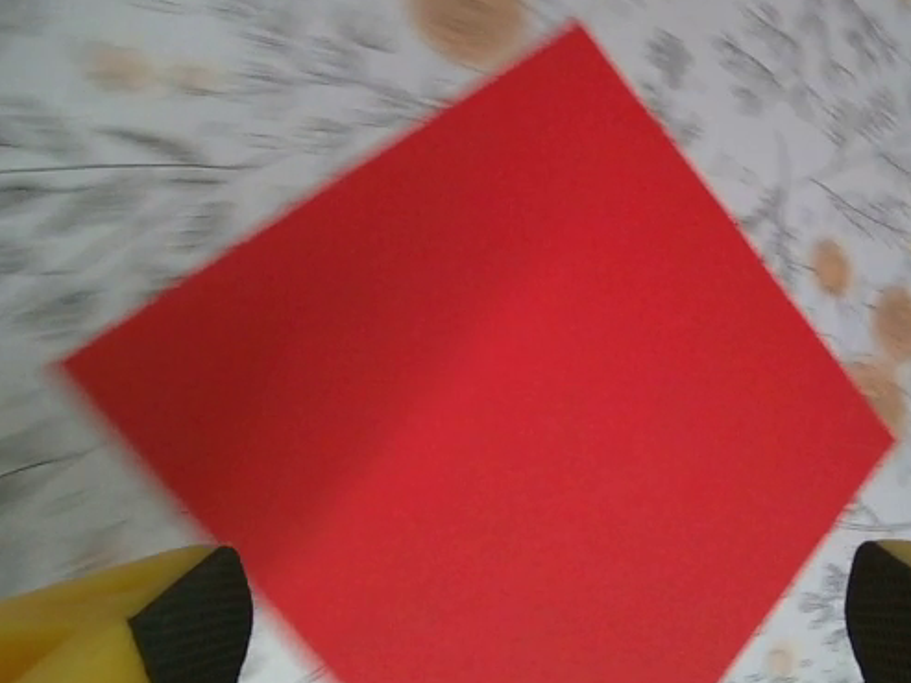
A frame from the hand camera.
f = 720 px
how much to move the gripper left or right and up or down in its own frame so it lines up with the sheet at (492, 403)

1.5 cm left and 4.7 cm down

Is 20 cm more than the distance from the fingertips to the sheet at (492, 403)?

yes

